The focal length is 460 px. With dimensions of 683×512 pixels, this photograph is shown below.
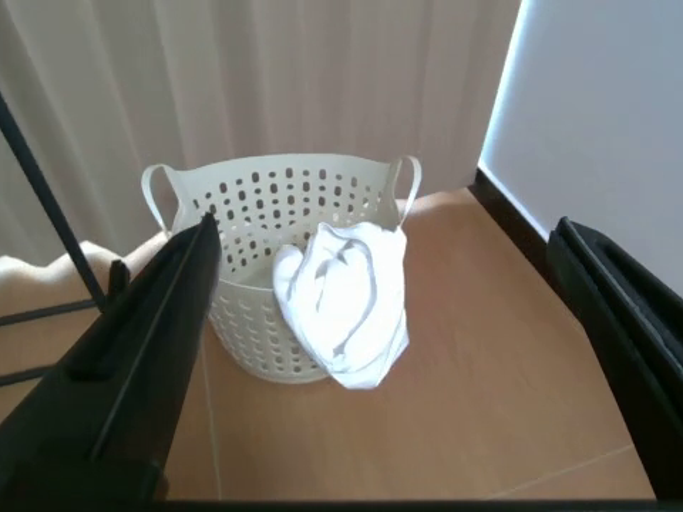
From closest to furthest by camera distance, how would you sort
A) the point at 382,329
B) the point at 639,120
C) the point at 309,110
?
the point at 382,329 → the point at 639,120 → the point at 309,110

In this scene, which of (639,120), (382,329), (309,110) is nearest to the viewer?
(382,329)

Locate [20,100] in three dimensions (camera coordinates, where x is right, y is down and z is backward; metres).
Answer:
(-0.610, -0.296, -0.875)

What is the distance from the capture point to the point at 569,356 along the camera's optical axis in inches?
38.55

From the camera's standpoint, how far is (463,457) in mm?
817

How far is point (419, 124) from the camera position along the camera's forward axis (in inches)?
46.19

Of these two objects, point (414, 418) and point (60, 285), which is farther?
point (60, 285)

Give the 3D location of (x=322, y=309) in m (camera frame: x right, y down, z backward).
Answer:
(-0.027, 0.075, -0.643)

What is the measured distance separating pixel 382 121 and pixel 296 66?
0.860ft

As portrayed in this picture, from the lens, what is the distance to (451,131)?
1.227m

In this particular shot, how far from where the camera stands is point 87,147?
0.952 meters

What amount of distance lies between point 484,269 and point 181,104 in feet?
2.664

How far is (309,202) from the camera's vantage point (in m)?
1.010

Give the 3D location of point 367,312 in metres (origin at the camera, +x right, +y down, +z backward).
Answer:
(0.036, 0.079, -0.647)

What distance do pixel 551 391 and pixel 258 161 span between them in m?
0.753

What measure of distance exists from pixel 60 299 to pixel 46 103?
45.7 cm

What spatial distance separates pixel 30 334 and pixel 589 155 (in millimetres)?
1267

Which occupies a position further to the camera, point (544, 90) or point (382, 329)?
point (544, 90)

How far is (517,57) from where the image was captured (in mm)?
1119

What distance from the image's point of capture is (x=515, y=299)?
1.101 meters

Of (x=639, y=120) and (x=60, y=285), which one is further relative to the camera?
(x=60, y=285)

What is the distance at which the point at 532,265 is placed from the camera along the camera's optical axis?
118.9 centimetres

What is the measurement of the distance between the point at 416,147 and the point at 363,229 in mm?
597
